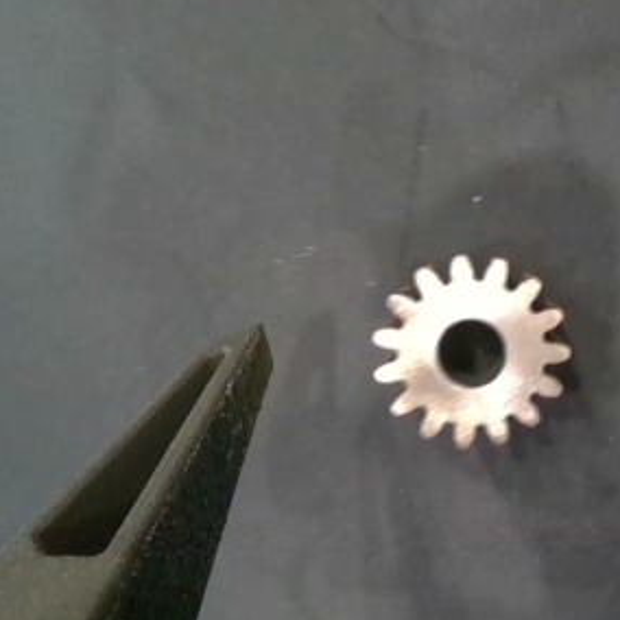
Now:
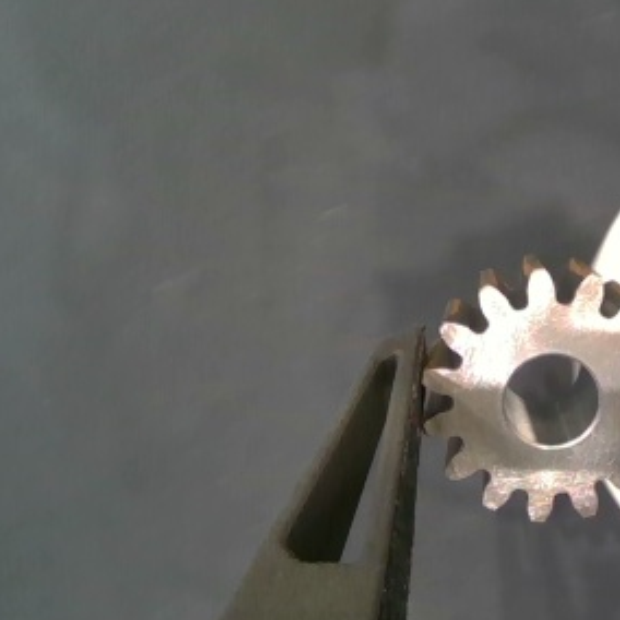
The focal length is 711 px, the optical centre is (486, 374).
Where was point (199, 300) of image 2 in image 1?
[318, 281]
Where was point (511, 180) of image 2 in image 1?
out of view
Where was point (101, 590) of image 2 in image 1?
hidden
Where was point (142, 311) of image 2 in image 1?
[254, 286]
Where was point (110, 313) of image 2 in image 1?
[218, 284]
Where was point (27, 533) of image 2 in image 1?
hidden
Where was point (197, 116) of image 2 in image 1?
[341, 77]
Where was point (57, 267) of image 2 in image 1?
[166, 227]
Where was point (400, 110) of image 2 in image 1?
[567, 97]
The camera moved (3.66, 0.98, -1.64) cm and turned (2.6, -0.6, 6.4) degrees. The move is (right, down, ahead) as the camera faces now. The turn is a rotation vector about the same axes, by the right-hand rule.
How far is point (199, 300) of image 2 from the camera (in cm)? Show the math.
Same point in image 1: (318, 281)
Lens distortion: small
Without the rotation = (318, 281) rotated by (-2.6, 0.6, -6.4) degrees = (319, 332)
Shift in x = 319 − 199 = 120 px
Pixels from centre = 319 − 486 = -167 px
Depth = (focal length × move right − pixels from centre × move ahead) ÷ shift = (711 × 3.66 − (-167) × (-1.64)) ÷ 120 = (2602.26 − 273.88) ÷ 120 = 2328.38 ÷ 120 = 19.4 cm
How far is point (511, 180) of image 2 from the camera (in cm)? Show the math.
Same point in image 1: out of view, so can't triangulate
Depth ≈ 18.9 cm
